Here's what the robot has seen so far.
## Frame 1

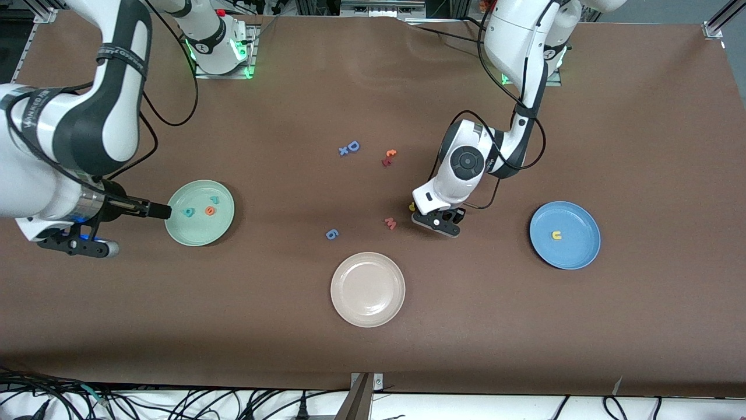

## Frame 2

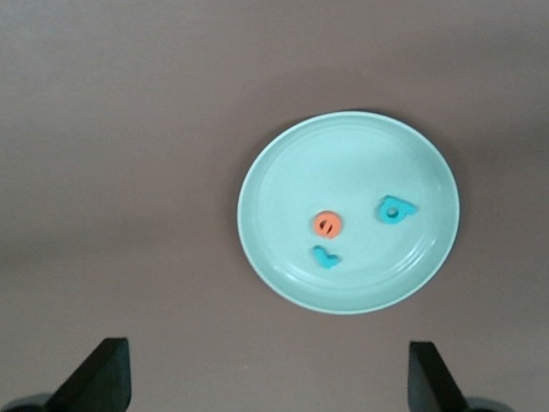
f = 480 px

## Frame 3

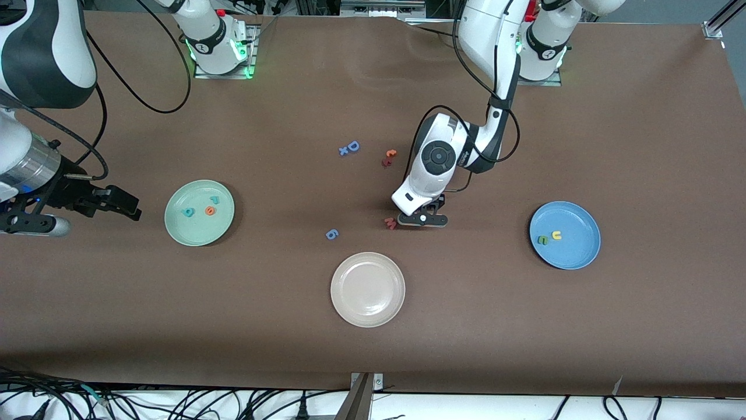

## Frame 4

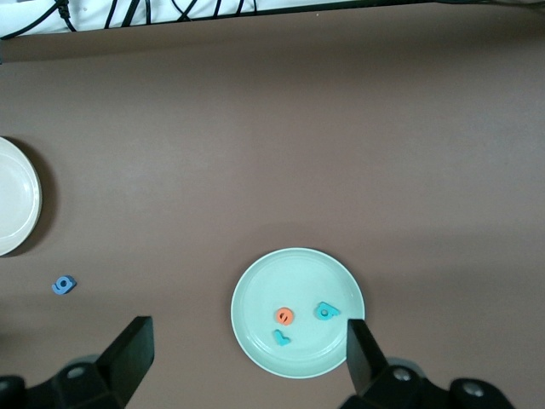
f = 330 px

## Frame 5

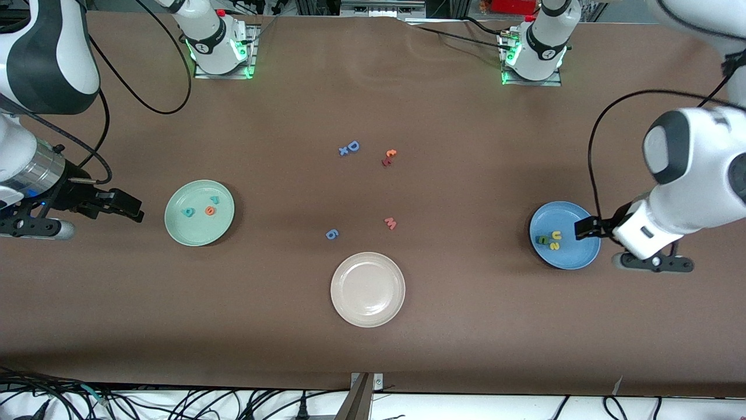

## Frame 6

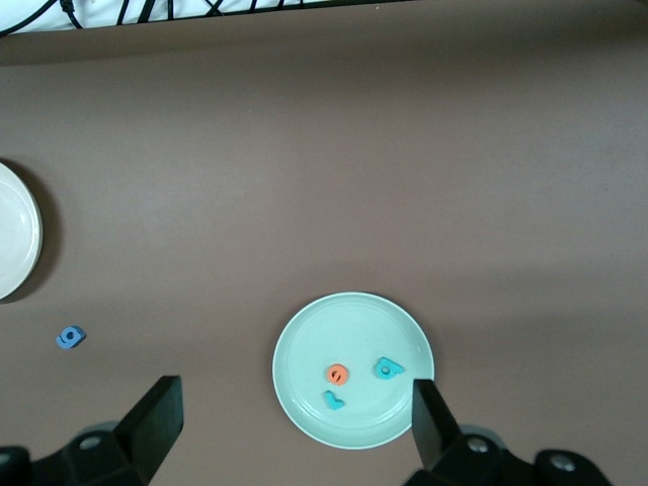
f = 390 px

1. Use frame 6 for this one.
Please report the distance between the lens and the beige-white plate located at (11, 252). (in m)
0.510 m.
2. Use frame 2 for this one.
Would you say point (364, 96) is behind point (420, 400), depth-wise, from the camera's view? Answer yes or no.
yes
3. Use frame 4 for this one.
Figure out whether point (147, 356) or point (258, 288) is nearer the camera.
Point (147, 356).
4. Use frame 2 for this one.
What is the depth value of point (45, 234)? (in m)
Somewhere near 0.486 m.
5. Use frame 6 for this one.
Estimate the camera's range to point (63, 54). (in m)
Point (63, 54) sits about 0.505 m away.
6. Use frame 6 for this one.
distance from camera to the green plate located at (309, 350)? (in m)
Depth: 0.500 m.
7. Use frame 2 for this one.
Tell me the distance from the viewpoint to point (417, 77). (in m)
0.400 m or so.
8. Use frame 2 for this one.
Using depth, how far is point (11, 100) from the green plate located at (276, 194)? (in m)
My estimate is 0.250 m.
